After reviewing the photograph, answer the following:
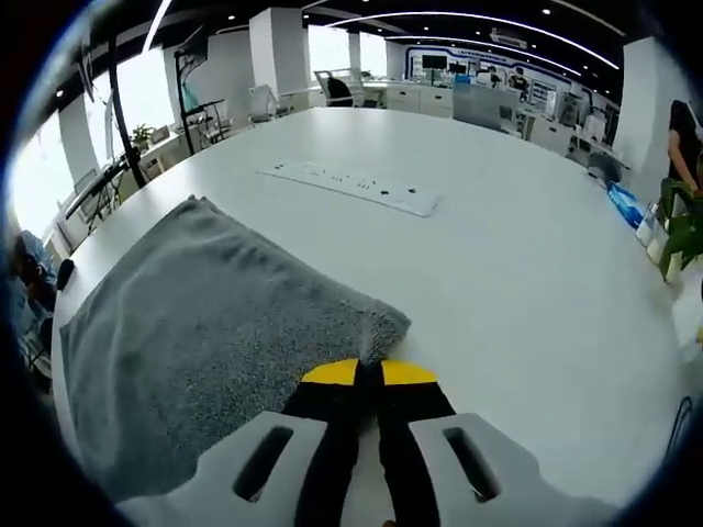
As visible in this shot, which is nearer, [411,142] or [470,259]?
[470,259]

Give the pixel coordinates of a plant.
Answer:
(684, 226)

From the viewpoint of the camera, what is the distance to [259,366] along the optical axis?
11.9 cm

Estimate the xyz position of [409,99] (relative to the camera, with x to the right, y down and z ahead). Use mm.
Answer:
(495, -1693, 2057)

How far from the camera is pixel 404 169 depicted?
32.0 centimetres

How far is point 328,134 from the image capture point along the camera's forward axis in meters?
0.486

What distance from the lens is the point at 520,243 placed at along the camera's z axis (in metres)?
0.202

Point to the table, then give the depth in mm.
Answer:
[517,273], 173 mm

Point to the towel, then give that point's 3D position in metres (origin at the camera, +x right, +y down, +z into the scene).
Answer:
(209,331), at (-0.111, 0.054, 0.133)

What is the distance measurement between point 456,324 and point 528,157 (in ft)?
1.676

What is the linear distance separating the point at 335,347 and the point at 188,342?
11.3 cm

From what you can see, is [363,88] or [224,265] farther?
[363,88]

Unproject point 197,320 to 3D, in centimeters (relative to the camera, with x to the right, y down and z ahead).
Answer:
(-12.8, 4.9, 13.9)

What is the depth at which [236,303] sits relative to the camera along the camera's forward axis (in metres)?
0.152

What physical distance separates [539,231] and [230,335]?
1.059ft

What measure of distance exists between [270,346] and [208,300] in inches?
2.96

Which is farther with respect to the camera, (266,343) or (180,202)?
(180,202)

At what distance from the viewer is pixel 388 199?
0.259 metres

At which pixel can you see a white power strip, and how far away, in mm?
(352, 184), 288 mm

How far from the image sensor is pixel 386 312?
136 millimetres

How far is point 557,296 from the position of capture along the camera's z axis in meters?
0.151
